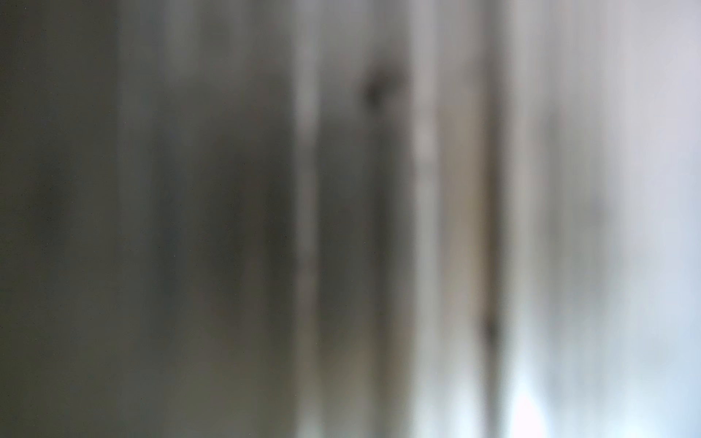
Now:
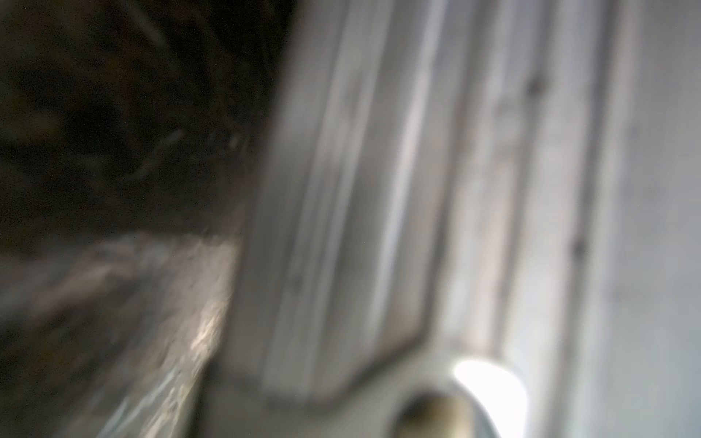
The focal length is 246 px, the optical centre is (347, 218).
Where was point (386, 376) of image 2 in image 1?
out of view
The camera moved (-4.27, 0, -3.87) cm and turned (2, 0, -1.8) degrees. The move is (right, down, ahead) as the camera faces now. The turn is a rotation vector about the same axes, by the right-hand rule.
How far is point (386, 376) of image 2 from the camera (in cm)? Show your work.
Same point in image 1: out of view, so can't triangulate
Depth by eye ≈ 6.8 cm
